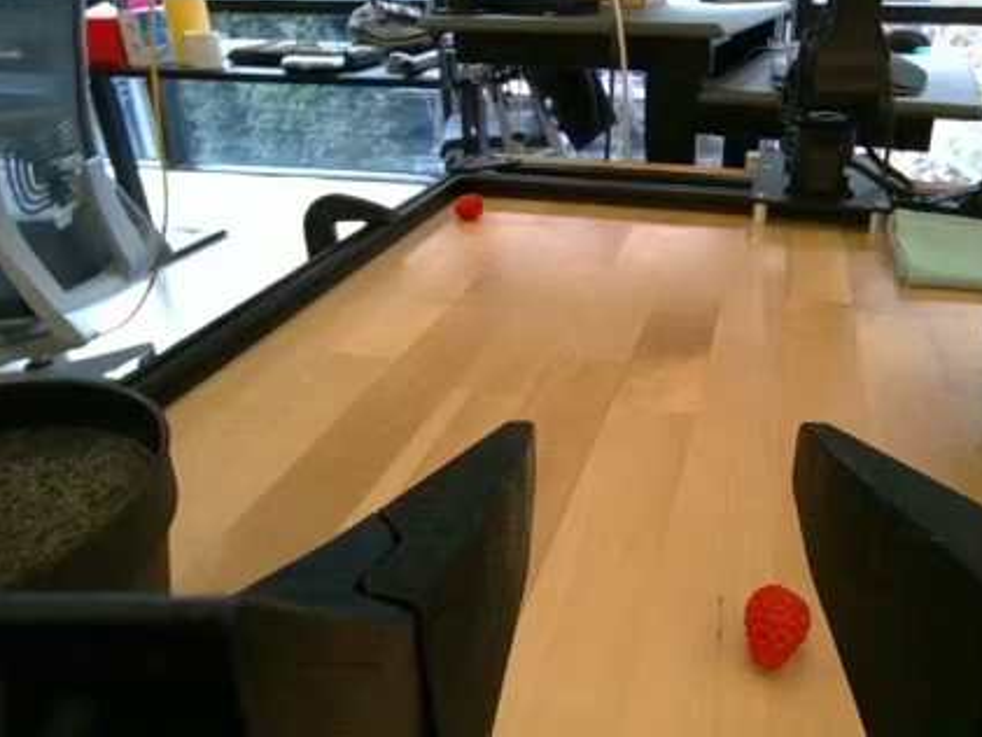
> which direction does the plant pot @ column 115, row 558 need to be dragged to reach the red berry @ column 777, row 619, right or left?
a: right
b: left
a
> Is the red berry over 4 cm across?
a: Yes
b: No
b
